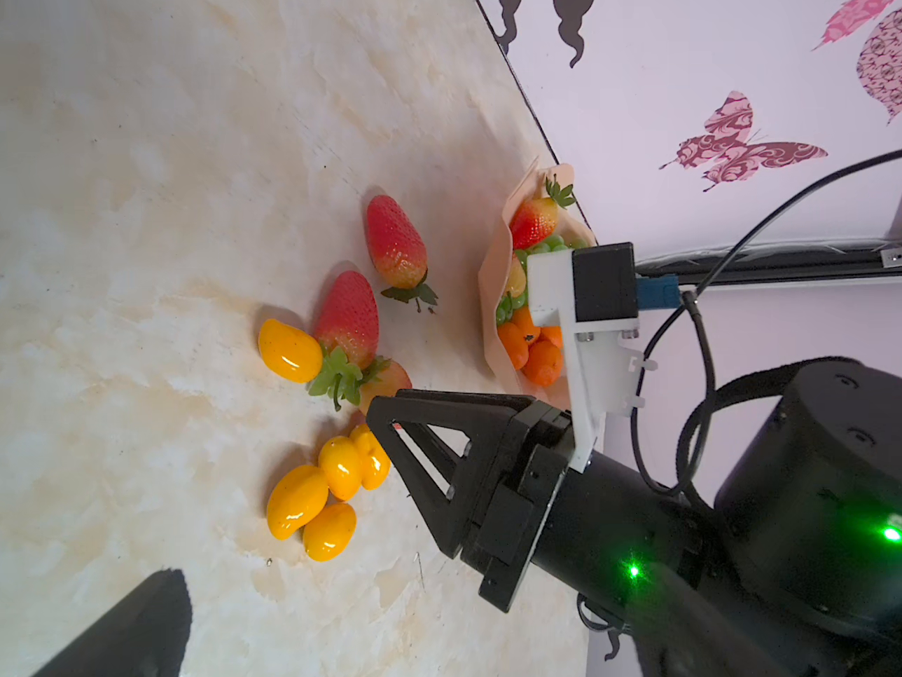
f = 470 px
distance from camera to the strawberry at 396,246 (mm): 302
the fruit bowl at 494,272 forward separation from the gripper tips along the approach axis (mm): 287
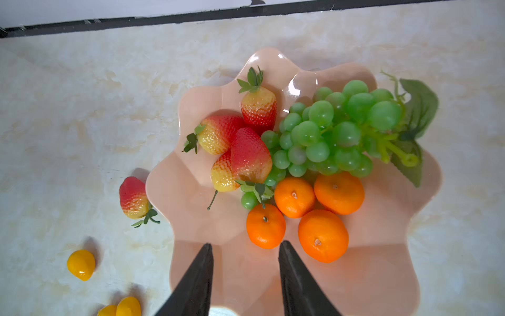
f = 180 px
distance from camera to the bowl at 369,282 (mm): 146
the slim red strawberry at 251,159 forward separation from the gripper tips along the approach axis (mm): 86
